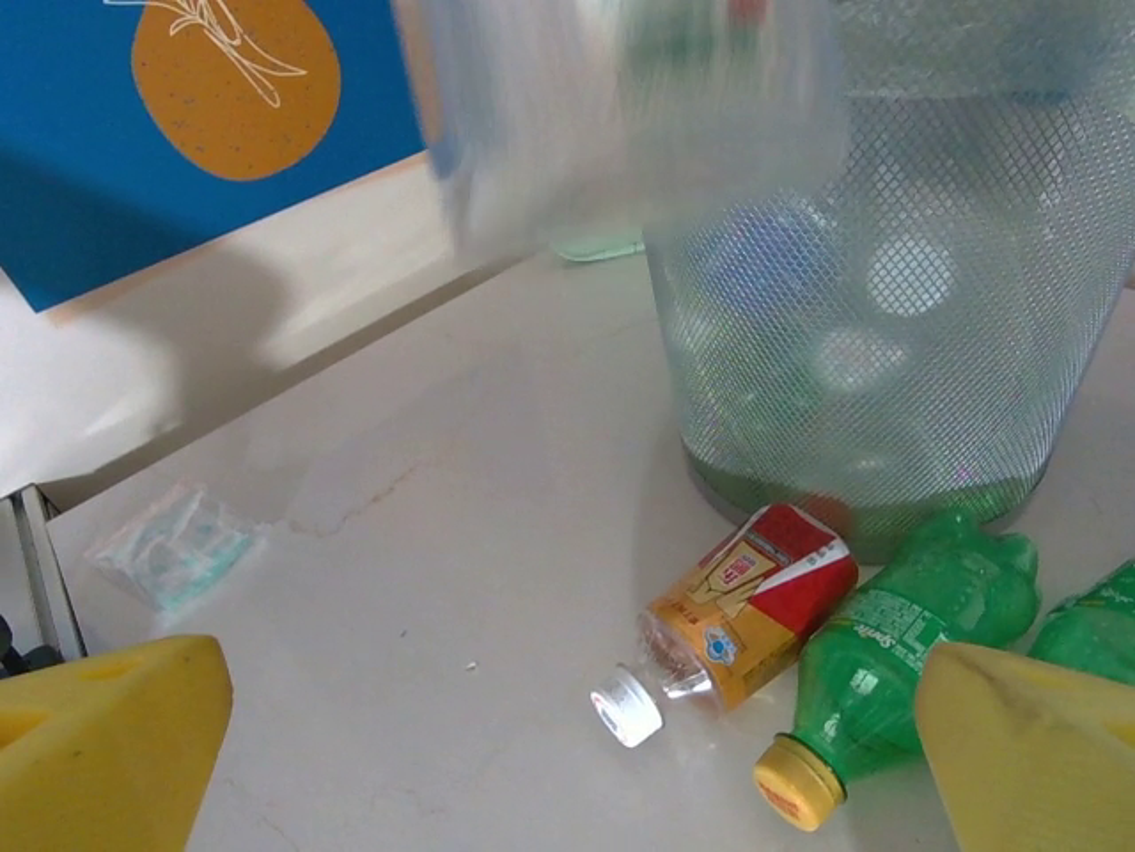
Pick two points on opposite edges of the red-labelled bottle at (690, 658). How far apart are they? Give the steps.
Physical size ≈ 13.5 cm
Edges: (608, 730), (835, 534)
Size in pixels = √((835 - 608)² + (730 - 534)²) = 300 px
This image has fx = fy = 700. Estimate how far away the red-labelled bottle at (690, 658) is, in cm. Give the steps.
Depth = focal length · physical size / size in pixels = 700 · 13.5 / 300 = 31.5 cm
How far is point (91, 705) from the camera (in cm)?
7.1
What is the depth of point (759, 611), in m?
0.30
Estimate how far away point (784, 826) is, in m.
0.28
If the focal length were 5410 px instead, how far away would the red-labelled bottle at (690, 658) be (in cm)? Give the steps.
Depth = focal length · physical size / size in pixels = 5410 · 13.5 / 300 = 243.4 cm
